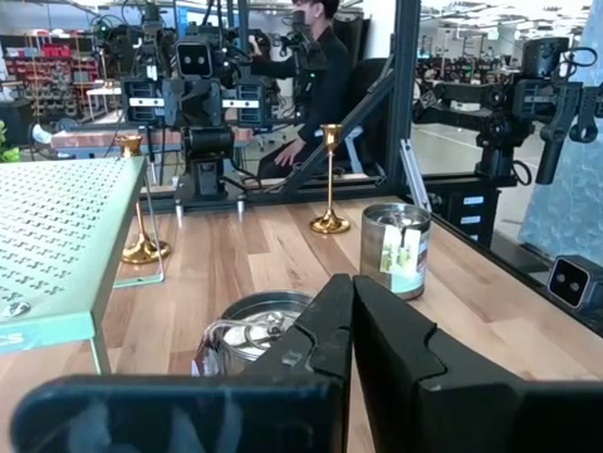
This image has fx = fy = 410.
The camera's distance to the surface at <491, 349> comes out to 38 cm.
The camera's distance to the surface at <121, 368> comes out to 36 cm.
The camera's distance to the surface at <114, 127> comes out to 171 cm.
